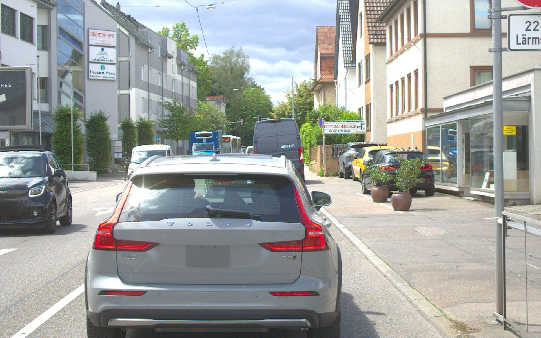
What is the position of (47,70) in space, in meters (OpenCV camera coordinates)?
(-11.48, -4.90, 50.16)

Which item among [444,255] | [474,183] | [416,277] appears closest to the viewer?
[416,277]

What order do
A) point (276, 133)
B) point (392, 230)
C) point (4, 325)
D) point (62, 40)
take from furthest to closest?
point (62, 40), point (276, 133), point (392, 230), point (4, 325)

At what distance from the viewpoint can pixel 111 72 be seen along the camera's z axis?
61897 millimetres

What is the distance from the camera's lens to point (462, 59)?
122 feet

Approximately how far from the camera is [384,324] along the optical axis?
8.52m

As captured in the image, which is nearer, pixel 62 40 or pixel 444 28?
pixel 444 28

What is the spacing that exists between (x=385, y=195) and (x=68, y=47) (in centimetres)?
4323

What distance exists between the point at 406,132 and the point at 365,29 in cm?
1860

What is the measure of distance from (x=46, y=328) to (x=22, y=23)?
4817 centimetres

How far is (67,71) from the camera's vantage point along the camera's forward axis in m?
60.4

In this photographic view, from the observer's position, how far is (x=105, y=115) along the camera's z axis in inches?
2314

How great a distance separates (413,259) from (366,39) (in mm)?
48150

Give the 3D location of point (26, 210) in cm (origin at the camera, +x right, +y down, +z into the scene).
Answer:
(-443, 82, 1771)

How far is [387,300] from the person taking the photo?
10012mm

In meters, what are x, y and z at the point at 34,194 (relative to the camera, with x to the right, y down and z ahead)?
(-4.29, 0.52, 17.66)

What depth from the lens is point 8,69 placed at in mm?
43701

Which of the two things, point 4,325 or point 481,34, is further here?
point 481,34

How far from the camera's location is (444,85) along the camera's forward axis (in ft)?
122

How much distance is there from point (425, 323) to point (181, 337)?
2.91 metres

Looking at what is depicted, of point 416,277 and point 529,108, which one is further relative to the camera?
point 529,108

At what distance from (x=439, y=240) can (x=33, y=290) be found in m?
7.54

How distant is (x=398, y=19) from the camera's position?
45.6m
